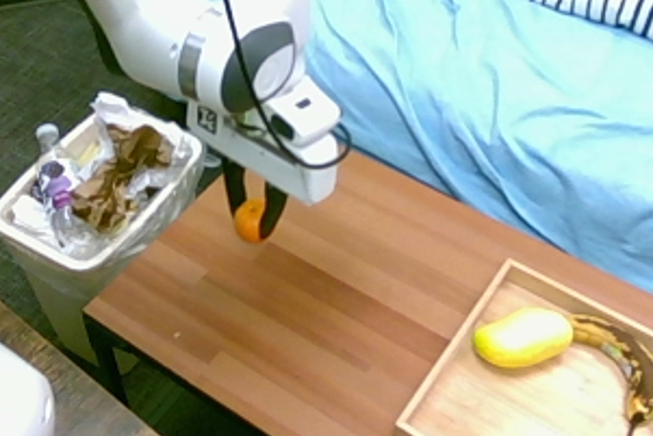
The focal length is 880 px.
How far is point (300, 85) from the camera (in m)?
0.924
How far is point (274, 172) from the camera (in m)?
0.969
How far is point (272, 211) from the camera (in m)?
1.021
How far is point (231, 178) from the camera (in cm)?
104.1
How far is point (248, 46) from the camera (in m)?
0.788
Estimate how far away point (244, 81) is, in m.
0.788
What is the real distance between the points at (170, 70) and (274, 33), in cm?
10.2
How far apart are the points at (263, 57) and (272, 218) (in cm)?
28.8
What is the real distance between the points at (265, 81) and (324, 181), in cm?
17.9
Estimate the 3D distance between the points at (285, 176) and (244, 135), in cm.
6.7
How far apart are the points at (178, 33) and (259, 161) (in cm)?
22.0
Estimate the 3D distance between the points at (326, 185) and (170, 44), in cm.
24.6
